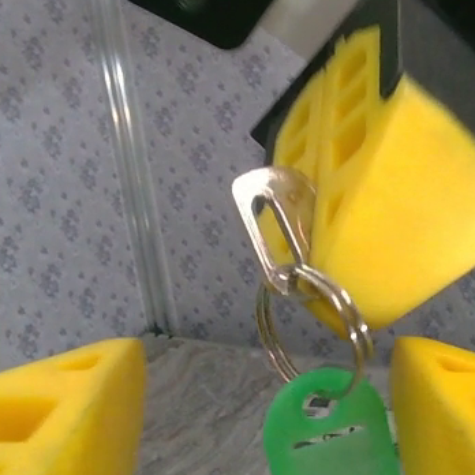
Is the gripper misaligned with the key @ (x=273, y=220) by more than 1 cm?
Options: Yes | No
Yes
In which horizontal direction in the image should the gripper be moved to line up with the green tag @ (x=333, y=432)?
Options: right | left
right
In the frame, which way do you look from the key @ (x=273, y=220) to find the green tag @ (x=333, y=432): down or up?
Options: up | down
down
